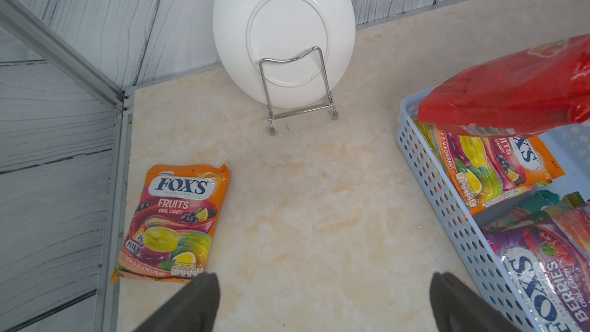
**Question:** Going by the picture, should the orange candy bag located at (x=168, y=241) be shifted left or right to make it less off-centre?
**Answer:** right

**Question:** A card covers exactly one half of the image, left or right. Which half must it be if the orange candy bag located at (x=168, y=241) is showing?
**Answer:** right

